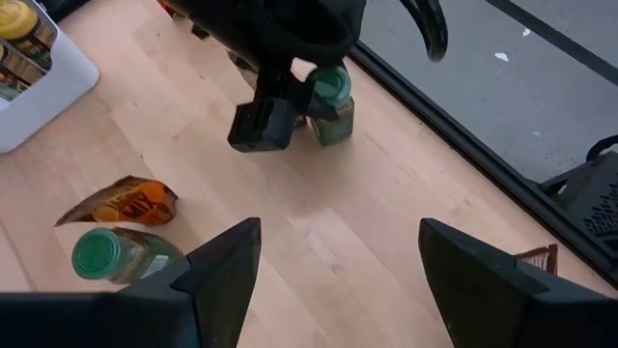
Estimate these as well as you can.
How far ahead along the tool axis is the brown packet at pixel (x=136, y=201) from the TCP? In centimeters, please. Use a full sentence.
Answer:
The along-axis distance from the fingertips to the brown packet at pixel (x=136, y=201) works out to 21.0 cm.
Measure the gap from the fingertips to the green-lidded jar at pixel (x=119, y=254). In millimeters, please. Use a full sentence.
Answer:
Measured from the fingertips, the green-lidded jar at pixel (x=119, y=254) is 244 mm away.
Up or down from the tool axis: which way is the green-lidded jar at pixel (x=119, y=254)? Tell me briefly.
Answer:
It's down.
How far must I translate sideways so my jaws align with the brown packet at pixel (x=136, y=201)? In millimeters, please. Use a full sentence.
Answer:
To be in line with the brown packet at pixel (x=136, y=201), the fingertips should slide 199 mm to the left.
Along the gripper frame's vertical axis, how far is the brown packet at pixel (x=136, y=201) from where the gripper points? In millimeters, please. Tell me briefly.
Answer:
It's 90 mm down in the gripper's frame.
